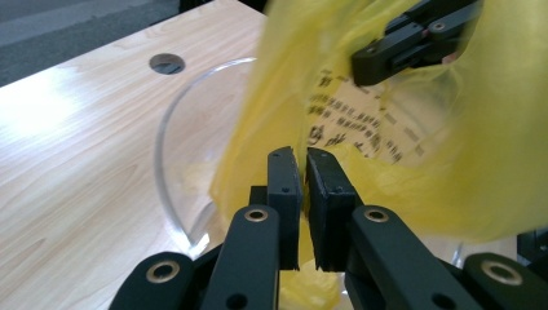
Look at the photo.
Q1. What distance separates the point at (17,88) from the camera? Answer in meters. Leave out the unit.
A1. 0.32

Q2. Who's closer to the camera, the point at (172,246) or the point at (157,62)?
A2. point at (172,246)

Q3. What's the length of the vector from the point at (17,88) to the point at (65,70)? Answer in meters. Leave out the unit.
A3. 0.05

